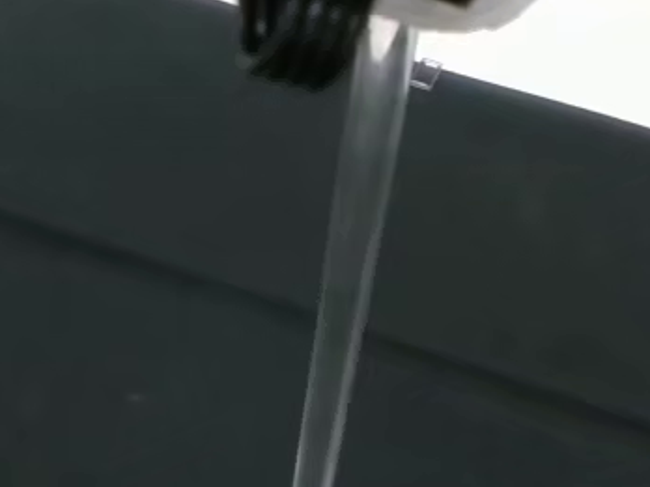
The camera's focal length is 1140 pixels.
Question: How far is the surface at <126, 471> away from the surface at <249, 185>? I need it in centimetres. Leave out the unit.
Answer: 24.6

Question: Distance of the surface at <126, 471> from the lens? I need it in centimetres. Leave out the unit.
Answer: 51.1

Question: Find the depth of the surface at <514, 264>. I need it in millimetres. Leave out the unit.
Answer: 689

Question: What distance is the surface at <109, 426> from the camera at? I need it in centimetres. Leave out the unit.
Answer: 53.0

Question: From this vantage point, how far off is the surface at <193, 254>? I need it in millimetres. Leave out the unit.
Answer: 645

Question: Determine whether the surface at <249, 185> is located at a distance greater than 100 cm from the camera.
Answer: no

